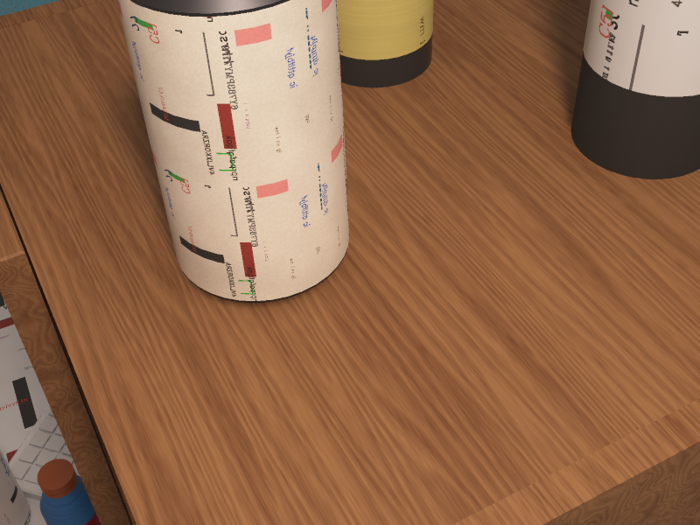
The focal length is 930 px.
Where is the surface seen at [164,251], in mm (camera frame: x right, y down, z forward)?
(-72, -4, 357)

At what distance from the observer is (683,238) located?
351 millimetres

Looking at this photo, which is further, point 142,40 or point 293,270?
point 293,270

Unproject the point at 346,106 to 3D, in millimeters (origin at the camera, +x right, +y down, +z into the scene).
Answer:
(-2, -71, 422)

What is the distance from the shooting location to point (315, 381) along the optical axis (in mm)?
309

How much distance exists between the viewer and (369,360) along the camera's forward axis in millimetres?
314

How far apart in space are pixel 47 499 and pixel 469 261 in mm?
556

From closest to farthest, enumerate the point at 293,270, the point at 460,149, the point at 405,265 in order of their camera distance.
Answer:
the point at 293,270, the point at 405,265, the point at 460,149

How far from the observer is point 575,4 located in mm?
480

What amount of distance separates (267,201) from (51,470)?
557 mm

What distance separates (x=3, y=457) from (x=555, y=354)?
65.1 cm

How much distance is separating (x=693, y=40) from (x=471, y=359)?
14.0cm

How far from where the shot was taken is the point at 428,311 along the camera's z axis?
0.330 meters

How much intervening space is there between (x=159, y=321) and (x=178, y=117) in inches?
3.32

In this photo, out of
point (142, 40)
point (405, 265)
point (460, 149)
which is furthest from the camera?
point (460, 149)

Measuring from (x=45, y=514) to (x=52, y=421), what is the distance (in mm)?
178

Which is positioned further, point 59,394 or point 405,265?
point 59,394

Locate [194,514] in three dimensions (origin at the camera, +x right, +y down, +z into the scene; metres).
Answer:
(-0.046, 0.075, 0.275)

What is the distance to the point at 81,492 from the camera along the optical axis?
2.571 ft

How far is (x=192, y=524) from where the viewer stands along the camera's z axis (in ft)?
0.893

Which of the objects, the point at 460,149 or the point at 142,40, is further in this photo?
the point at 460,149

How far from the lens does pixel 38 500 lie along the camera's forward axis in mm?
898

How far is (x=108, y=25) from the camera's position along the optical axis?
0.483 meters
